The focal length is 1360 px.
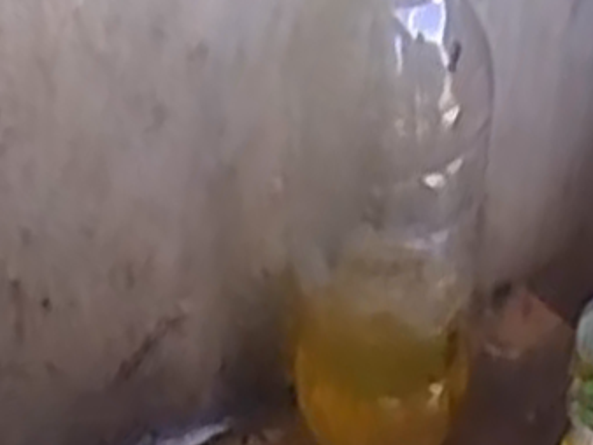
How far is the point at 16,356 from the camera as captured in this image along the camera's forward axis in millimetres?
662

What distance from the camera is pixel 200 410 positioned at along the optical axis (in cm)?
75.4

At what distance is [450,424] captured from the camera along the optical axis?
0.72 m

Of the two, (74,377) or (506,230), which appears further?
(506,230)

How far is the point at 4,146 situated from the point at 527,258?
1.237 feet

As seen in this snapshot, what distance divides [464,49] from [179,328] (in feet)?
0.73

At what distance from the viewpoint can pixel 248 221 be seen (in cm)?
70.0

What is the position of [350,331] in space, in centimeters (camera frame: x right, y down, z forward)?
(2.7, 5.6, 69.6)

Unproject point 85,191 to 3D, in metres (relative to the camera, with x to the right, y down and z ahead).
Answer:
(-0.096, -0.014, 0.627)

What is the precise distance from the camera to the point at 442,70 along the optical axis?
0.59 metres

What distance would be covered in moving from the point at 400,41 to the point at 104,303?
0.663 ft

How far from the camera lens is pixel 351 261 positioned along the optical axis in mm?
726

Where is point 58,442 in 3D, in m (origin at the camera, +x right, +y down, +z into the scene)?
(-0.120, 0.111, 0.708)

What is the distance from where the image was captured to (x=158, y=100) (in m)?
0.62

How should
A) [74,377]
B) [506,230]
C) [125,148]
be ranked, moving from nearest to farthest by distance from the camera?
1. [125,148]
2. [74,377]
3. [506,230]

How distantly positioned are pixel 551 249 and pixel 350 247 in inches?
7.21

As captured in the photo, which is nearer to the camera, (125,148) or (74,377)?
(125,148)

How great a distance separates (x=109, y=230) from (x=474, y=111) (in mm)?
180

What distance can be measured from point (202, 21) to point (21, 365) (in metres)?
0.19

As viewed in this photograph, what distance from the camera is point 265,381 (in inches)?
30.04

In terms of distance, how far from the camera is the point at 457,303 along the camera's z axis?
68.9 cm

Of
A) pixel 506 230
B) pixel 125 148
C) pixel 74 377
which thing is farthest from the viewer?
pixel 506 230

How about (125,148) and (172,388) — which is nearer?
(125,148)
